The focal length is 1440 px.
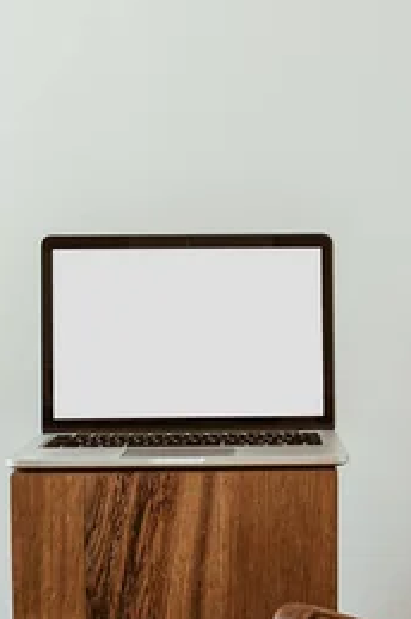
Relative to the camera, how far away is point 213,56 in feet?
6.21

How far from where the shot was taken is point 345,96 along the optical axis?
6.18 feet

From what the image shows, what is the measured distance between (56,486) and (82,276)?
400 mm

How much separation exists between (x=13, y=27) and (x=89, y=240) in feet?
1.29

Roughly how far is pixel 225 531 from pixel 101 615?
0.14 m

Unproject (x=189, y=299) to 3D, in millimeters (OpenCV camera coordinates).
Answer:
(-18, -11, 1653)

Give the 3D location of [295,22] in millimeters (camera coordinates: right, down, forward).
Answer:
(117, -374, 1887)

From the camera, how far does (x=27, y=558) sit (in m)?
1.32

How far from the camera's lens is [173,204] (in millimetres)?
1899

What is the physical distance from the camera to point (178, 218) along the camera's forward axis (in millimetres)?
1899

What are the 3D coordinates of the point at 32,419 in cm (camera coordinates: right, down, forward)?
(-23, 15, 191)

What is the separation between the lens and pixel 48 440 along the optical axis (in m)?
1.48

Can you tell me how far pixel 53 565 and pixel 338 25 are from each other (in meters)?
0.89

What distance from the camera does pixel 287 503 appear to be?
1309 mm

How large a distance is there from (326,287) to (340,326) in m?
0.26

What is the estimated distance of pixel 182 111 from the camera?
1898mm

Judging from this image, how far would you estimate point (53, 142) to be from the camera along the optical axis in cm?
190

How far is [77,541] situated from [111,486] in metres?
0.06
